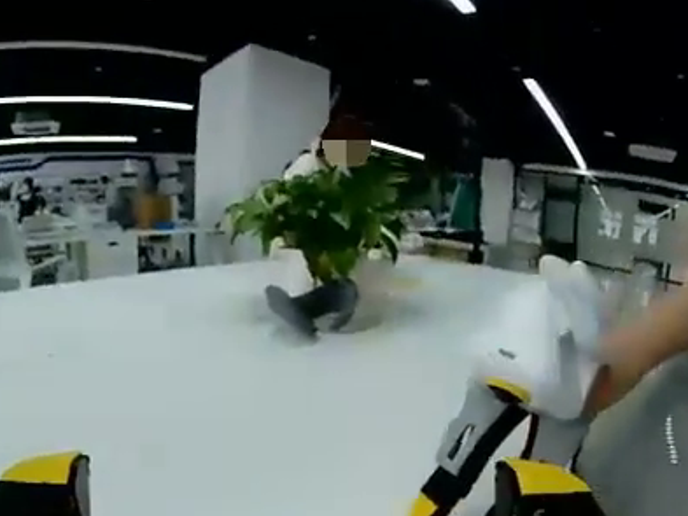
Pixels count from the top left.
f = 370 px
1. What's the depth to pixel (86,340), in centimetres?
50 cm
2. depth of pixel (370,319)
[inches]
29 in
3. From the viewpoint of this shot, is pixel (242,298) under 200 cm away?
Yep
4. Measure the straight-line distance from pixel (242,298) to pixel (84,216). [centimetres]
266 cm
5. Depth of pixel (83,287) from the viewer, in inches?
32 in
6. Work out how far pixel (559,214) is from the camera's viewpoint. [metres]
4.64 m
